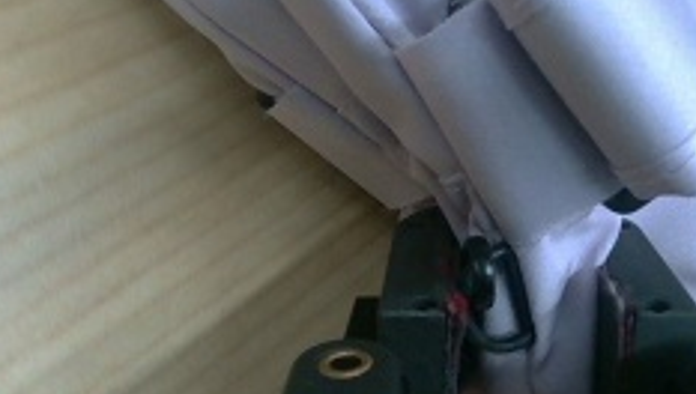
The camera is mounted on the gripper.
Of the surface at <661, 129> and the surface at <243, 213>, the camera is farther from the surface at <243, 213>.
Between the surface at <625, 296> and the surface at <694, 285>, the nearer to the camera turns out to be the surface at <625, 296>.
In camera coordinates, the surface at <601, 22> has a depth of 6.5 cm.
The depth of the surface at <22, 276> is 10.9 cm.
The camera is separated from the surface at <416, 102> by 8.0 cm.
